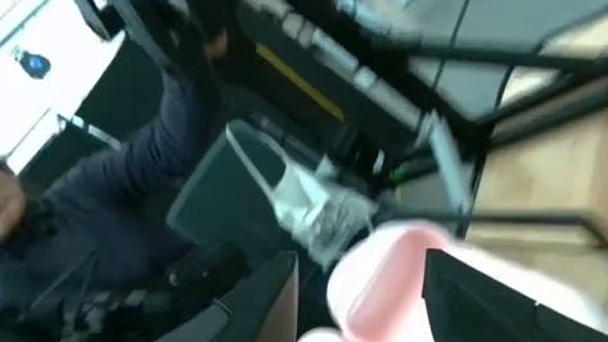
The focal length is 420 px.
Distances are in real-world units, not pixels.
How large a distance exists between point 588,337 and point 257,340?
0.050 metres

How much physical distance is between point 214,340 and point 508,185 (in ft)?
1.788

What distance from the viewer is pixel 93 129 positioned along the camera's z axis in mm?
2215

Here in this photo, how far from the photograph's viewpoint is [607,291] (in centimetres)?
34.2

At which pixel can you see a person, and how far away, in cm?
[22,232], 78.0 cm

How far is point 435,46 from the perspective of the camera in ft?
1.663

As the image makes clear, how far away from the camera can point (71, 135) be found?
220.2 centimetres

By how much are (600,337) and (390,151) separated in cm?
76.6

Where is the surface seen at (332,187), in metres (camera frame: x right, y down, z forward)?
(0.102, 0.059, 1.481)

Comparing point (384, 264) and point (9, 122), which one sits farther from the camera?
point (9, 122)

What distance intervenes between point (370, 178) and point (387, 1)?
452.4 centimetres

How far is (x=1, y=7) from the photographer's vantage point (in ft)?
7.888

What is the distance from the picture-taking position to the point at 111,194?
825 millimetres

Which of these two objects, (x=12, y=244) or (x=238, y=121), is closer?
(x=12, y=244)

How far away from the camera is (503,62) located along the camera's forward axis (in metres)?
0.476

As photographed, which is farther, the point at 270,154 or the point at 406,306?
the point at 270,154

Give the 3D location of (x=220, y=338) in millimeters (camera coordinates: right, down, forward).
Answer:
(-12, 25, 61)

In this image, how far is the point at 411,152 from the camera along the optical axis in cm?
77.7

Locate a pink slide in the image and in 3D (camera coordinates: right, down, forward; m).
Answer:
(401, 278), at (0.068, 0.074, 0.281)
